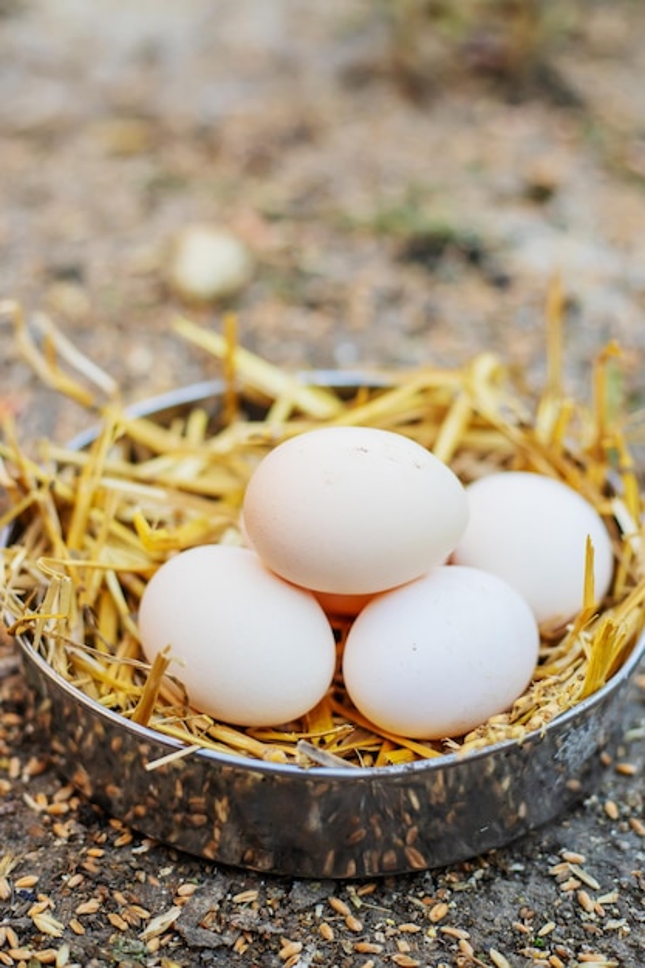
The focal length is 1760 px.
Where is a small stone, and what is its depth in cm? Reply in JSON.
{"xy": [208, 265], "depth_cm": 72.4}
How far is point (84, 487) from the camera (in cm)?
55.1
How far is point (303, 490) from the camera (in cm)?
48.9
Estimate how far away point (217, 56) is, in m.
0.922
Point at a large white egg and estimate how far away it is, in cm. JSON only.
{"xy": [353, 509], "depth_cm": 48.7}
